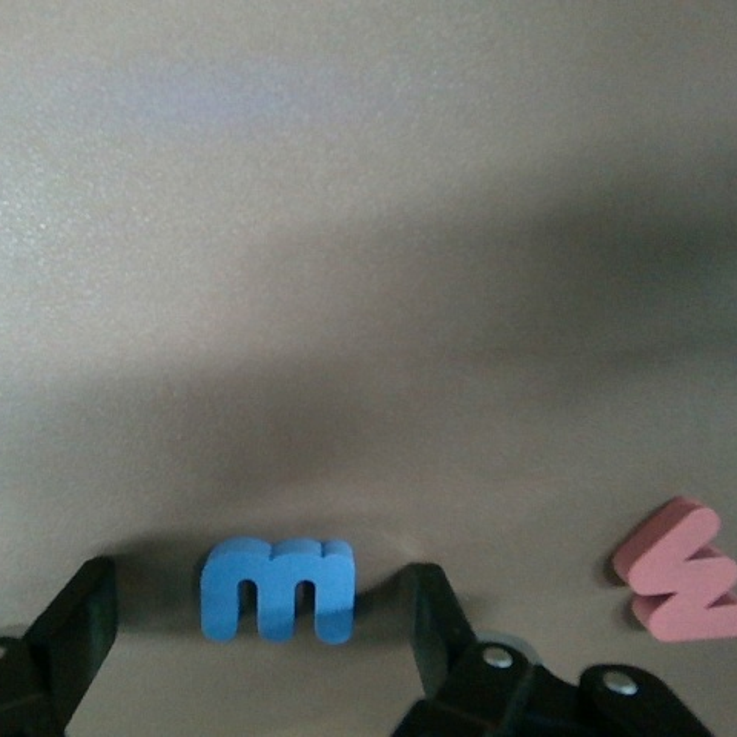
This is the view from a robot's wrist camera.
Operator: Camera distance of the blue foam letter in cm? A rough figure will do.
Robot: ~14 centimeters
